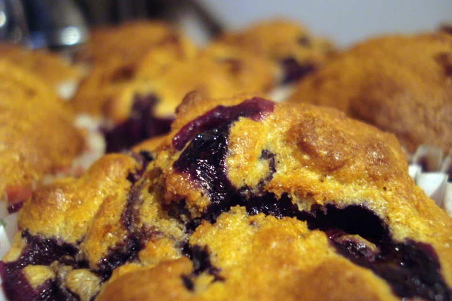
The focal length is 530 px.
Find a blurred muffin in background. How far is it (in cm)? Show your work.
Pixel: (157, 80)
Edge pixels: (74, 96), (270, 63)
Size in pixels = √((270 - 74)² + (96 - 63)²) = 199 px
True size ≈ 7.6 cm
Distance = focal length × true size / size in pixels = 530 × 7.6 / 199 = 20.2 cm
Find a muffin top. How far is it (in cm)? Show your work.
Pixel: (129, 41)
Edge pixels: (77, 53), (178, 32)
Size in pixels = √((178 - 77)² + (53 - 32)²) = 103 px
True size ≈ 5.0 cm
Distance = focal length × true size / size in pixels = 530 × 5.0 / 103 = 25.7 cm
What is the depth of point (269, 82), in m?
0.22
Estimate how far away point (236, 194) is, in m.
0.13
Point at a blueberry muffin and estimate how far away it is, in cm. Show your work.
Pixel: (281, 46)
Edge pixels: (225, 33), (329, 57)
Size in pixels = √((329 - 225)² + (57 - 33)²) = 107 px
True size ≈ 4.8 cm
Distance = focal length × true size / size in pixels = 530 × 4.8 / 107 = 23.8 cm
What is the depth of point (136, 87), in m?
0.20
